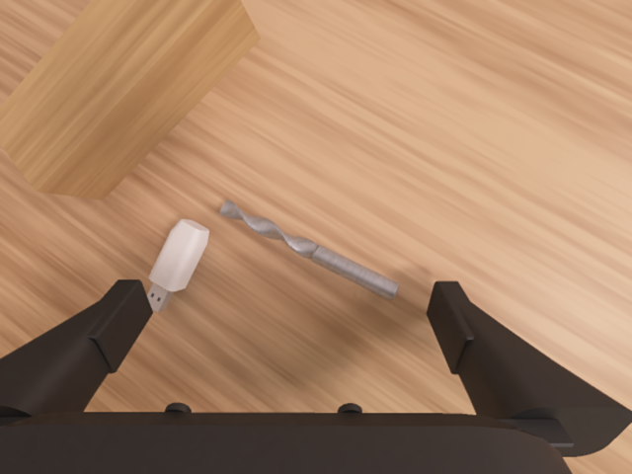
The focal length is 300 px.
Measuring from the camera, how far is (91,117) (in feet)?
0.370

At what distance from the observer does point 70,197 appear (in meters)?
0.150

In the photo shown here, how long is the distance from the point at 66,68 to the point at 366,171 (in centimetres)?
12.2

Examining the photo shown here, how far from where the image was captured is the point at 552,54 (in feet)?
0.378

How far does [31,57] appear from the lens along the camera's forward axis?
15.3 cm

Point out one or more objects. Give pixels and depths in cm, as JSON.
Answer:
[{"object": "block", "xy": [118, 89], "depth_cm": 11.1}, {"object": "plug", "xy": [177, 262], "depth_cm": 12.7}]

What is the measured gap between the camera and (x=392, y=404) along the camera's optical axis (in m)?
0.126

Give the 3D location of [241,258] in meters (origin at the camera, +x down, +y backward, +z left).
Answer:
(0.010, -0.136, 0.034)

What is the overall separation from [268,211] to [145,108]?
0.209 feet

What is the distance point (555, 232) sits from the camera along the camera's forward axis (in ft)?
0.380

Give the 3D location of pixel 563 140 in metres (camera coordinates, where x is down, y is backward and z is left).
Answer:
(-0.037, -0.115, -0.095)

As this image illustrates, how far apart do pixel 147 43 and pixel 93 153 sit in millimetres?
48

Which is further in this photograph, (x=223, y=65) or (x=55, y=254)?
(x=55, y=254)

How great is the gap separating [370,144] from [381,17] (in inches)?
2.08

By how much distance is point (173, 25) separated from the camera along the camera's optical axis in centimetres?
10.7

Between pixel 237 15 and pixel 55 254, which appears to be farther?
pixel 55 254

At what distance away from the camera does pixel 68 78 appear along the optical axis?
114 millimetres
